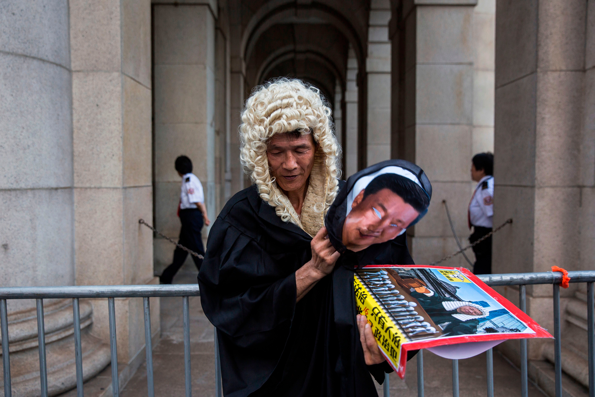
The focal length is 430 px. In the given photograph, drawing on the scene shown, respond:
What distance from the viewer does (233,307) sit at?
1.54 meters

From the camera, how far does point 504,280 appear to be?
7.85 feet

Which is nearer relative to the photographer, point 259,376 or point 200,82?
point 259,376

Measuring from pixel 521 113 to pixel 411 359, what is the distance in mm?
2914

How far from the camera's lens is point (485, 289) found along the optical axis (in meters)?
1.39

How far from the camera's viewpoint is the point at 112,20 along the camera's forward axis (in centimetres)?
393

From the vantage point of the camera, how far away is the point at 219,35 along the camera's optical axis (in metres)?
9.87

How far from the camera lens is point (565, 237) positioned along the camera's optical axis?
4.00 meters

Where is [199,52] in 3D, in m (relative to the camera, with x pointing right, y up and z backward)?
(-1.73, 2.58, -7.52)

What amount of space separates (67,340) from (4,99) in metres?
2.05

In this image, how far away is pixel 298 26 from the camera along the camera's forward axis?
20500 millimetres

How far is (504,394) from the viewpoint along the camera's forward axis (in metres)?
3.70

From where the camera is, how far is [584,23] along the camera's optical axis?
397 cm

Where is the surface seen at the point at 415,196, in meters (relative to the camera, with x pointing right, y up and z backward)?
(0.32, 0.01, -1.15)

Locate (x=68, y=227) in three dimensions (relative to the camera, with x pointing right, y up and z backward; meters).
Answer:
(-2.08, -0.26, -3.88)

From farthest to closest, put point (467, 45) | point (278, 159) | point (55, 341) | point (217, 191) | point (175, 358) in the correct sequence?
point (217, 191) → point (467, 45) → point (175, 358) → point (55, 341) → point (278, 159)

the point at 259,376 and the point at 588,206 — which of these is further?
the point at 588,206

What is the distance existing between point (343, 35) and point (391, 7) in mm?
10665

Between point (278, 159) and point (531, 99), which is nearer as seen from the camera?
point (278, 159)

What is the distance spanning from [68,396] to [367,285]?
3.17 metres

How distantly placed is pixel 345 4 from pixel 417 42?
19.9 ft

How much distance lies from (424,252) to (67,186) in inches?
226

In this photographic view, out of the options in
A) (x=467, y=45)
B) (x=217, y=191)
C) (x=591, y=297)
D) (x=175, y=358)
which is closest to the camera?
(x=591, y=297)
